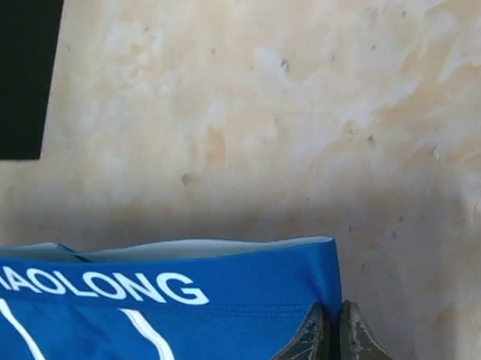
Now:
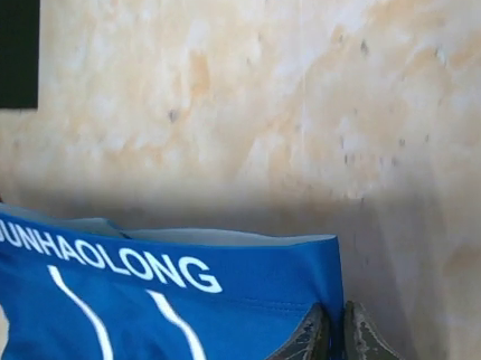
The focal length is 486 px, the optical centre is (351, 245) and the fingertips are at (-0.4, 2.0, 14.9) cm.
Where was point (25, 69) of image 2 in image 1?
[31, 124]
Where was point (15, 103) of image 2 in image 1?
[13, 155]
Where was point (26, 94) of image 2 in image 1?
[30, 146]
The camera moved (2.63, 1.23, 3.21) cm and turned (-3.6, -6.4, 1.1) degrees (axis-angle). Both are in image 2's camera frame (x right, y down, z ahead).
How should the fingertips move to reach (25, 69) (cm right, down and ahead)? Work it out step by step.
Same point in image 1: (31, 124)
Lens distortion: small
Corrected for the turn = (31, 124) rotated by (3.6, 6.4, -1.1) degrees = (97, 105)
Shift in x = 97 − 25 = 72 px
Pixels from centre = 97 − 351 = -254 px
Depth = (focal length × move right − pixels from centre × move ahead) / shift = (486 × 2.63 − (-254) × 3.21) / 72 = (1278.18 − (-815.34)) / 72 = 2093.52 / 72 = 29.1 cm
Right of the camera ≈ -19.9 cm
Down from the camera ≈ -10.7 cm
Offset = (right, down, depth) − fingertips = (-19.9, -10.7, 29.1) − (-0.4, 2.0, 14.9) = (-19.5, -12.7, 14.2) cm
Is that point where the fingertips would close? no
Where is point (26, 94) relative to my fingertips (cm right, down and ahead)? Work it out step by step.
Same point in image 1: (30, 146)
Lens distortion: small
Corrected for the turn = (30, 146) rotated by (3.6, 6.4, -1.1) degrees = (97, 127)
Shift in x = 97 − 26 = 71 px
Pixels from centre = 97 − 351 = -254 px
Depth = (focal length × move right − pixels from centre × move ahead) / shift = (486 × 2.63 − (-254) × 3.21) / 71 = (1278.18 − (-815.34)) / 71 = 2093.52 / 71 = 29.5 cm
Right of the camera ≈ -20.1 cm
Down from the camera ≈ -9.4 cm
Offset = (right, down, depth) − fingertips = (-20.1, -9.4, 29.5) − (-0.4, 2.0, 14.9) = (-19.7, -11.4, 14.6) cm
Is that point where the fingertips would close? no
